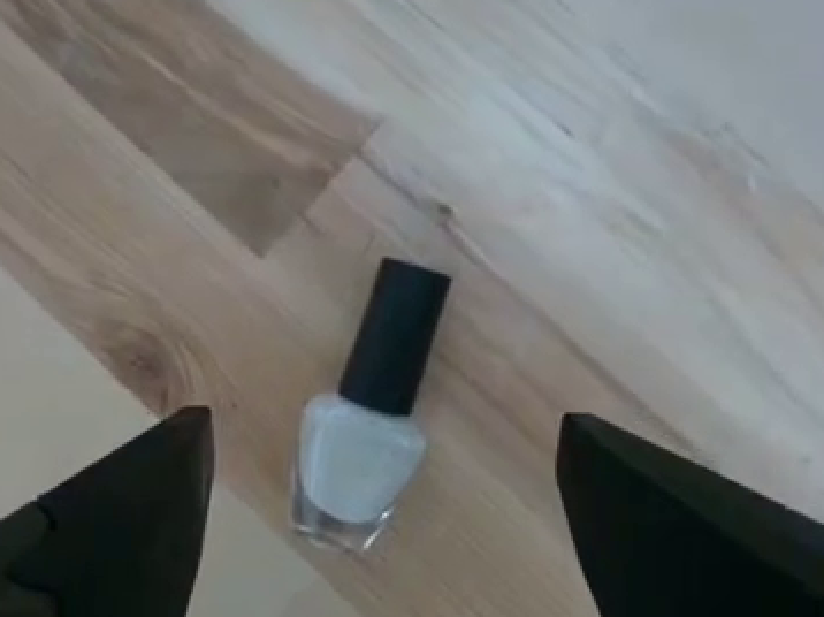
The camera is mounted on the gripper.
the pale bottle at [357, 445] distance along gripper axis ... 4 cm
